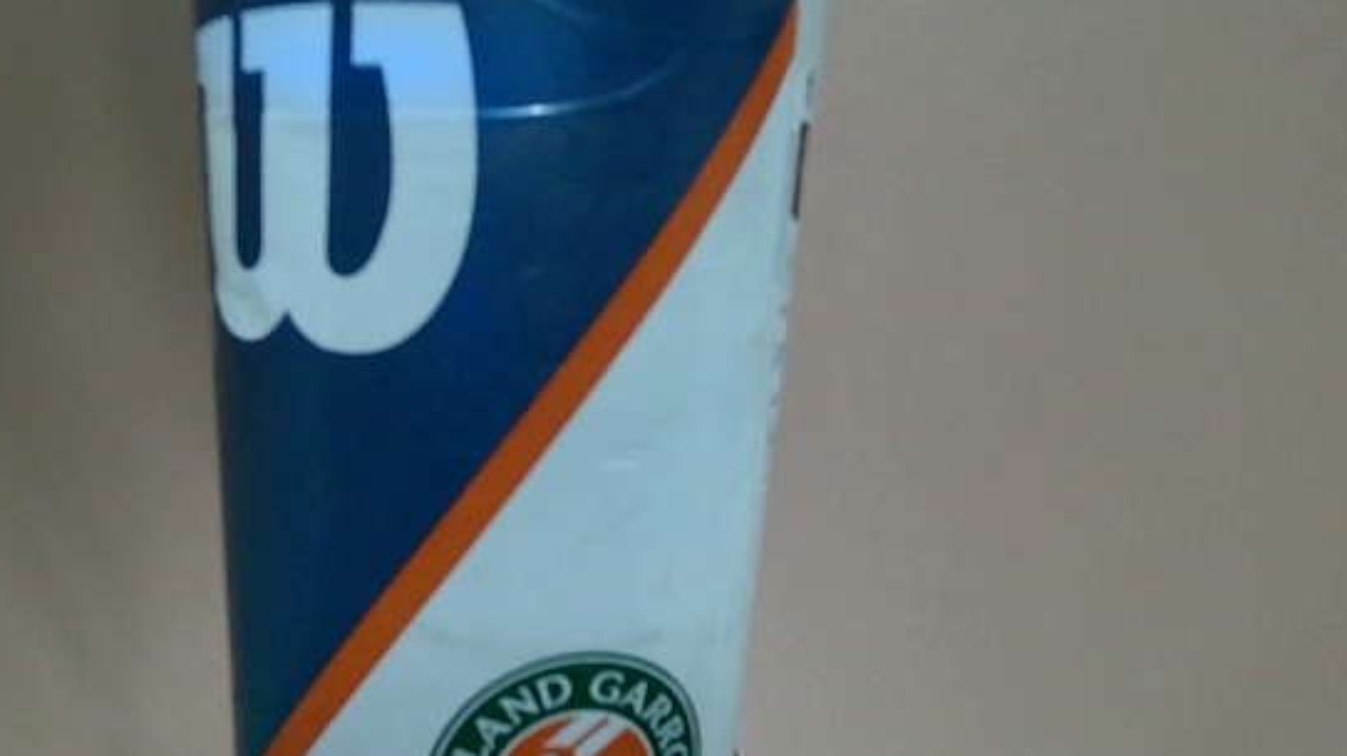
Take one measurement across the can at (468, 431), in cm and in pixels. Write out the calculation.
Actual span ≈ 5.2 cm
Endpoints: (222, 431), (770, 431)
Span in pixels = 770 - 222 = 548 px
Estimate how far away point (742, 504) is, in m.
0.093
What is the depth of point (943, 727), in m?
0.281
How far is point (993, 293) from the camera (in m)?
0.269
